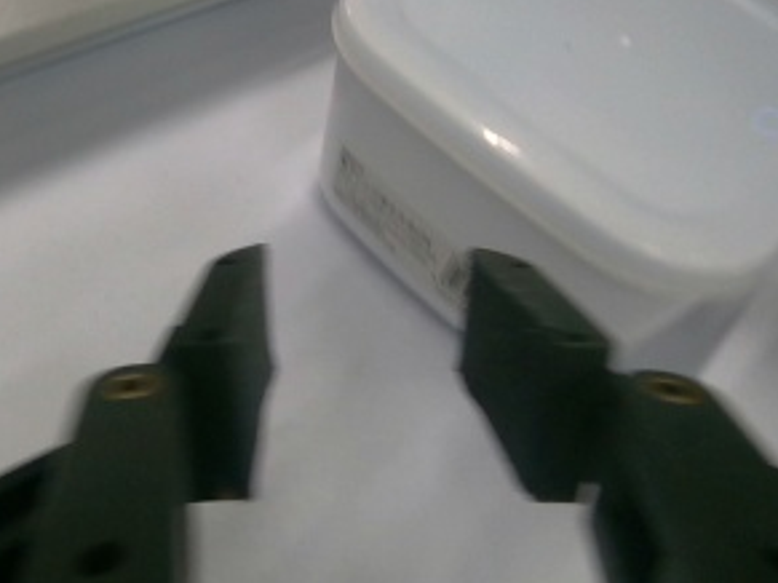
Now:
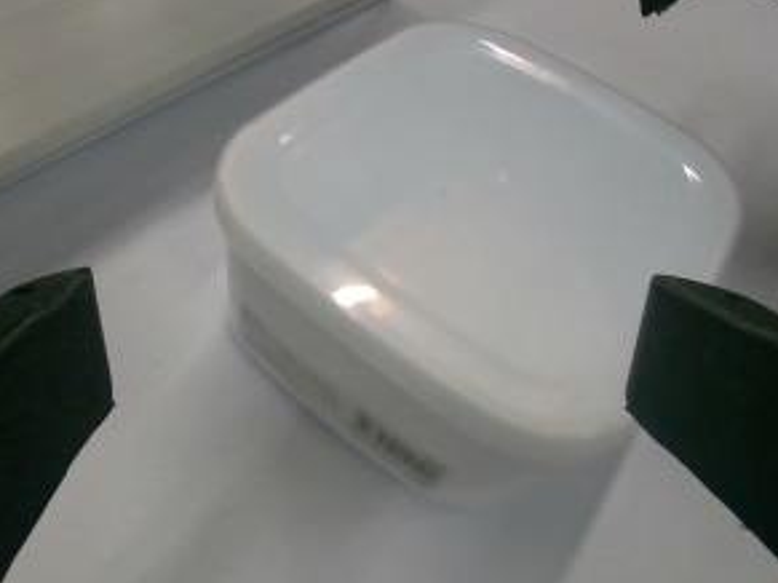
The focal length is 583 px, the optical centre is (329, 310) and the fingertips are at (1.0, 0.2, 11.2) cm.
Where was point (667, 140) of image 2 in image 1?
out of view
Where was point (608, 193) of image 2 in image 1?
[731, 70]
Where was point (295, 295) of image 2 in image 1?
[415, 115]
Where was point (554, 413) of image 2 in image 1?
[687, 246]
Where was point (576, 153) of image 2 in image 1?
[699, 30]
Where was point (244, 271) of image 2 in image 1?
[359, 97]
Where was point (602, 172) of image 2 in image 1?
[726, 50]
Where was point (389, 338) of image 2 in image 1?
[515, 158]
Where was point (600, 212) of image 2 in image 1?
[722, 85]
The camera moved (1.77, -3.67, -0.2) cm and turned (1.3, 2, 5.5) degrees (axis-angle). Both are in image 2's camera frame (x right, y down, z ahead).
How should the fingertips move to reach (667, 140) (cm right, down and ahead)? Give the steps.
Same point in image 1: out of view, so can't triangulate
Depth by eye: about 16.7 cm
Right of the camera = (x - centre x) * depth / focal length = (667 - 329) * 16.7 / 583 = 9.7 cm
Down from the camera = (y - centre y) * depth / focal length = (140 - 310) * 16.7 / 583 = -4.9 cm
From the fingertips = (right, down, depth) - fingertips = (9.7, -4.9, 16.7) - (1.0, 0.2, 11.2) = (8.7, -5.1, 5.5) cm
Between the fingers? no
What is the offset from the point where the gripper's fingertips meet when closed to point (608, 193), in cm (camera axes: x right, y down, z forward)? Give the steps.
Same point in image 1: (731, 70)
Lens distortion: small
Corrected for the turn = (731, 70) rotated by (-1.3, -2, -5.5) degrees = (675, 55)
Parallax in y = 55 - 193 = -138 px
Pixels from centre = 55 - 310 = -255 px
Depth = (focal length * move down - pixels from centre * move ahead) / parallax = (583 * (-3.67) - (-255) * (-0.2)) / (-138) = (-2139.61 - 51) / (-138) = -2190.61 / (-138) = 15.9 cm
Right of the camera = (x - centre x) * depth / focal length = (608 - 329) * 15.9 / 583 = 7.6 cm
Down from the camera = (y - centre y) * depth / focal length = (193 - 310) * 15.9 / 583 = -3.2 cm
From the fingertips = (right, down, depth) - fingertips = (7.6, -3.2, 15.9) - (1.0, 0.2, 11.2) = (6.6, -3.4, 4.7) cm
Between the fingers? no
